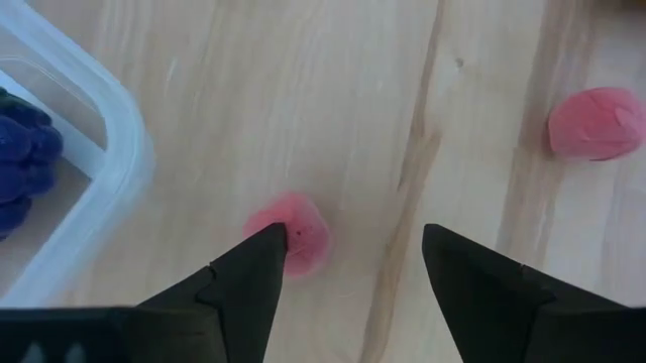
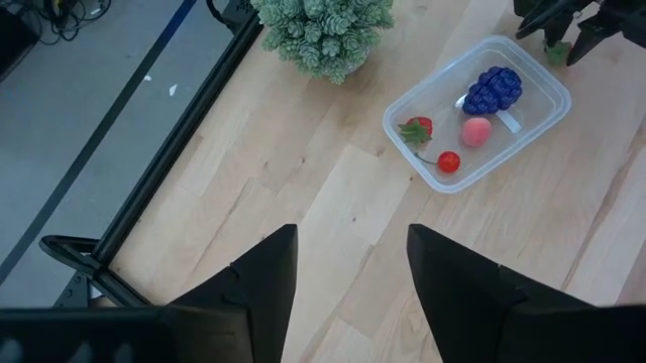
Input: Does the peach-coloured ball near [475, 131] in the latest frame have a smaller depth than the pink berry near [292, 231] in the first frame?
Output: no
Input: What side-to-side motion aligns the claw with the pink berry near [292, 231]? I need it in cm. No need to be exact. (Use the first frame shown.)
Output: left 2cm
